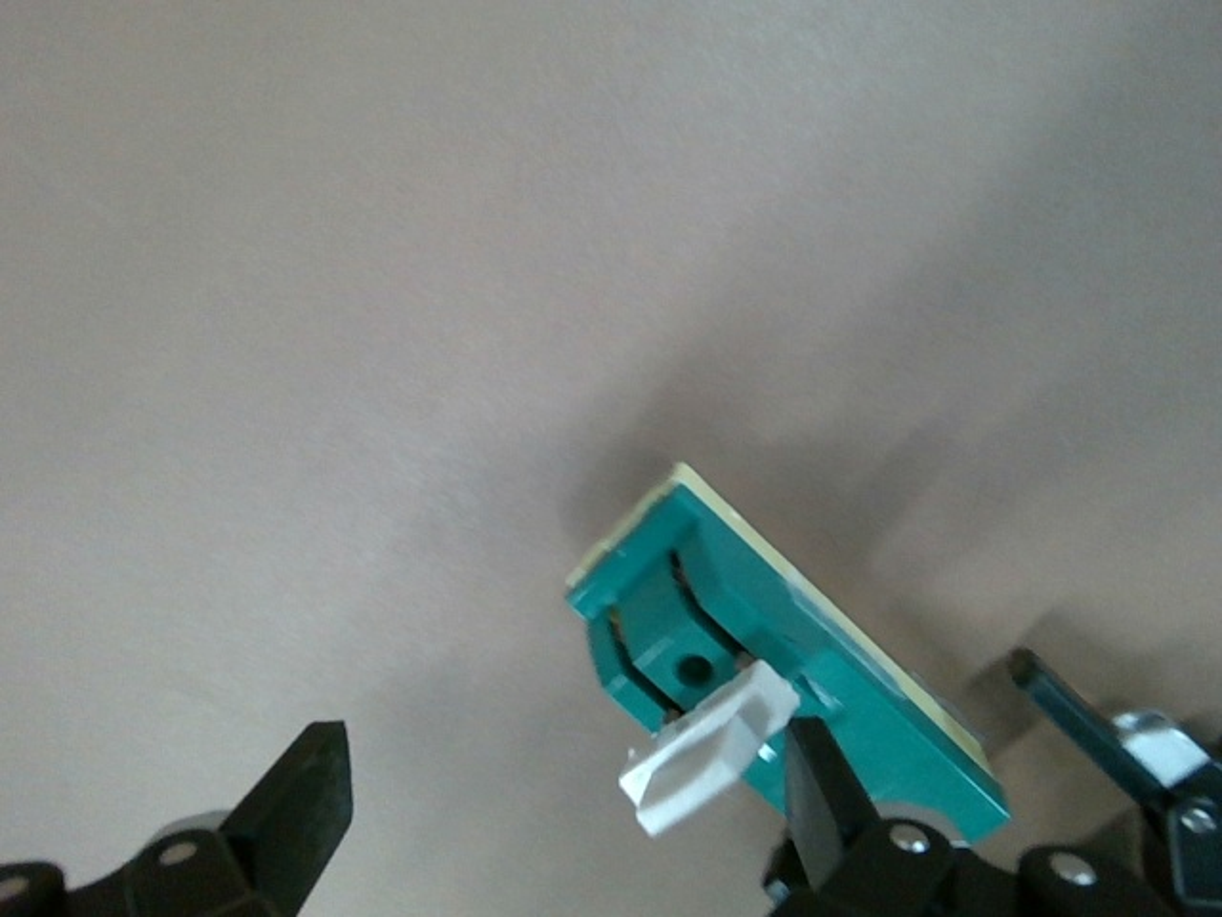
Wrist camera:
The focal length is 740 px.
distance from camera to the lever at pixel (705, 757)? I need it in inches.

5.7 inches from the camera.

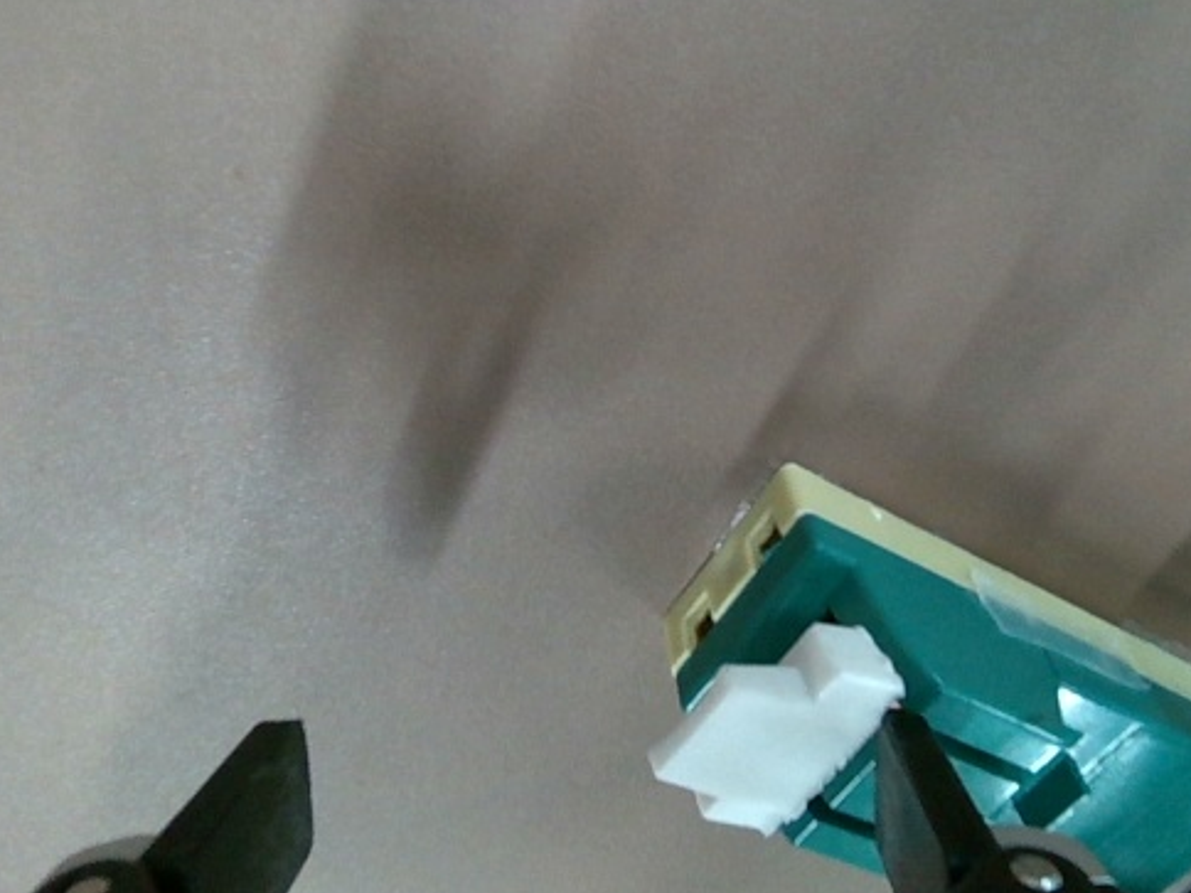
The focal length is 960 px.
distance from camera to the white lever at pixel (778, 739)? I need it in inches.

5.7 inches from the camera.

